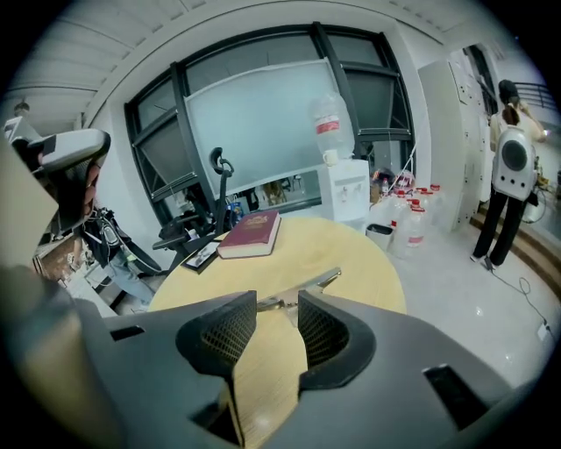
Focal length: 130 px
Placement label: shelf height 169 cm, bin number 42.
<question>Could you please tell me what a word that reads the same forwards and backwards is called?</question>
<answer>A word that reads the same forwards and backwards is called a palindrome.</answer>
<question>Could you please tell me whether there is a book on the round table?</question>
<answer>Yes, there is a book lying on the round table.</answer>
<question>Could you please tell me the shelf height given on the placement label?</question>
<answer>The shelf height given on the label is 169 cm.</answer>
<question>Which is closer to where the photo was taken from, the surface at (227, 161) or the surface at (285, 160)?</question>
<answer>surface at (227, 161)</answer>
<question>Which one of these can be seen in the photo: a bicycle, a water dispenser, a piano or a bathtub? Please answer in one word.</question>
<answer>Dispenser</answer>
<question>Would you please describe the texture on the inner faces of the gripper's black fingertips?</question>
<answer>The inner faces of the black fingertips have a fine grid-like texture.</answer>
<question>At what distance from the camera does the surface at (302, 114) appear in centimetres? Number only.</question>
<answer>109.2</answer>
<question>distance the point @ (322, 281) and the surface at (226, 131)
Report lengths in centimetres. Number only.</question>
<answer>154.4</answer>
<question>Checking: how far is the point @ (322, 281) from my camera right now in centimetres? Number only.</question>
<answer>20.8</answer>
